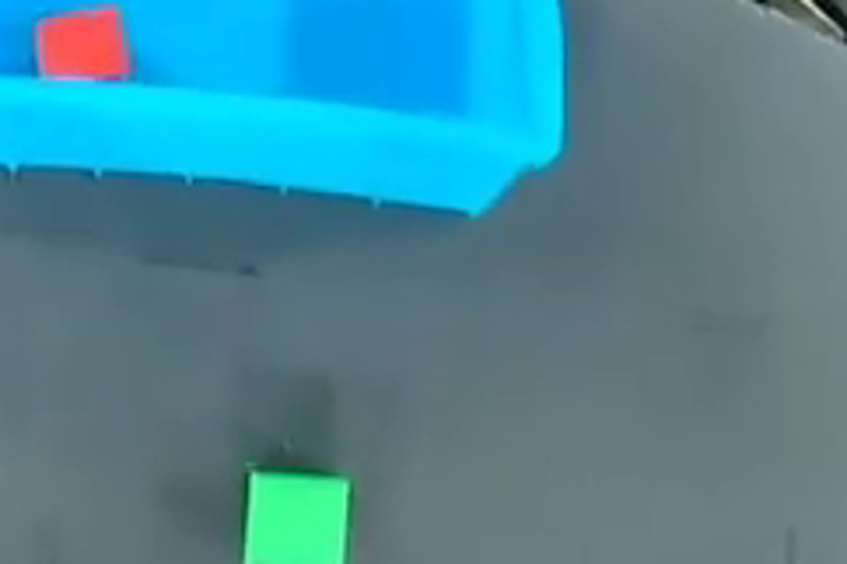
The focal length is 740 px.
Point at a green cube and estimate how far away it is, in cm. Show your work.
Pixel: (295, 520)
Opposite edges: (242, 520), (350, 526)
Apparent size = √((350 - 242)² + (526 - 520)²) = 108 px
Actual size ≈ 3.2 cm
Distance = focal length × actual size / apparent size = 740 × 3.2 / 108 = 21.9 cm
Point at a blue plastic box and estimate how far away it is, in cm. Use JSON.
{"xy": [190, 148], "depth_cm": 22.6}
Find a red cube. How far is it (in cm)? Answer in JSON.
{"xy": [78, 43], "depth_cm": 22.6}
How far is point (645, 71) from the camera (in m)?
0.282
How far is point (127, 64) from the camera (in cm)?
23.4
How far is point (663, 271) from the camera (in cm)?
27.1
